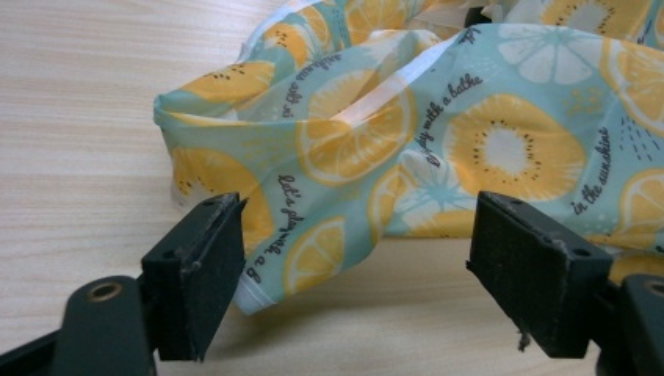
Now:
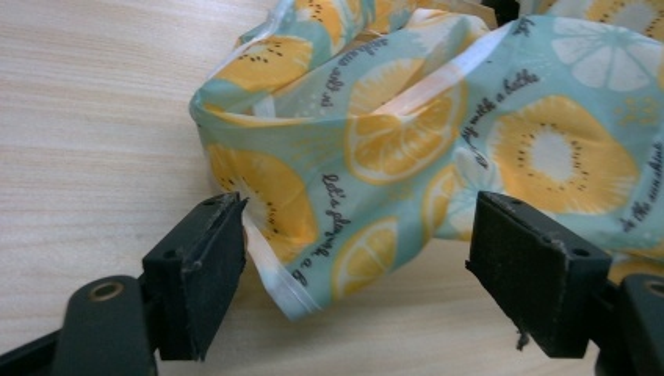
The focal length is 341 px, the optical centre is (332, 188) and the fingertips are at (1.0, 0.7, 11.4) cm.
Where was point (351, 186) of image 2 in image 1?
[307, 187]
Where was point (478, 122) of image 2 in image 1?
[431, 127]
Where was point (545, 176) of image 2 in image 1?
[500, 169]
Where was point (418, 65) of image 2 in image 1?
[370, 75]
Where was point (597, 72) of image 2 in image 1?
[543, 69]
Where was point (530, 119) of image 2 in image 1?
[479, 119]
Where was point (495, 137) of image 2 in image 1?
[450, 138]
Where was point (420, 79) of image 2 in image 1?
[372, 88]
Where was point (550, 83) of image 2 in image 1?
[494, 84]
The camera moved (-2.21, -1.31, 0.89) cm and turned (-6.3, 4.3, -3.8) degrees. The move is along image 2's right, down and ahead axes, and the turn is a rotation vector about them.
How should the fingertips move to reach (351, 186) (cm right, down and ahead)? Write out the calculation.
In image 1: (307, 187)
Lens distortion: small
Corrected for the turn = (307, 187) rotated by (6.3, -4.3, 3.8) degrees = (282, 147)
Parallax in x = 282 − 351 = -69 px
Pixels from centre = 282 − 332 = -50 px
Depth = (focal length × move right − pixels from centre × move ahead) ÷ parallax = (341 × (-2.21) − (-50) × 0.89) ÷ (-69) = (-753.61 − (-44.5)) ÷ (-69) = -709.11 ÷ (-69) = 10.3 cm
Right of the camera = (x − centre x) × depth ÷ focal length = (351 − 332) × 10.3 ÷ 341 = 0.6 cm
Down from the camera = (y − centre y) × depth ÷ focal length = (186 − 188) × 10.3 ÷ 341 = -0.1 cm
From the fingertips = (right, down, depth) − fingertips = (0.6, -0.1, 10.3) − (1.0, 0.7, 11.4) = (-0.4, -0.8, -1.1) cm
Would closing now pinch that exact spot? maybe
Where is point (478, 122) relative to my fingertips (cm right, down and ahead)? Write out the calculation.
In image 1: (431, 127)
Lens distortion: small
Corrected for the turn = (431, 127) rotated by (6.3, -4.3, 3.8) degrees = (411, 95)
Parallax in x = 411 − 478 = -67 px
Pixels from centre = 411 − 332 = 79 px
Depth = (focal length × move right − pixels from centre × move ahead) ÷ parallax = (341 × (-2.21) − 79 × 0.89) ÷ (-67) = (-753.61 − 70.31) ÷ (-67) = -823.92 ÷ (-67) = 12.3 cm
Right of the camera = (x − centre x) × depth ÷ focal length = (478 − 332) × 12.3 ÷ 341 = 5.3 cm
Down from the camera = (y − centre y) × depth ÷ focal length = (122 − 188) × 12.3 ÷ 341 = -2.4 cm
From the fingertips = (right, down, depth) − fingertips = (5.3, -2.4, 12.3) − (1.0, 0.7, 11.4) = (4.3, -3.1, 0.9) cm
Would closing now pinch that exact spot? no
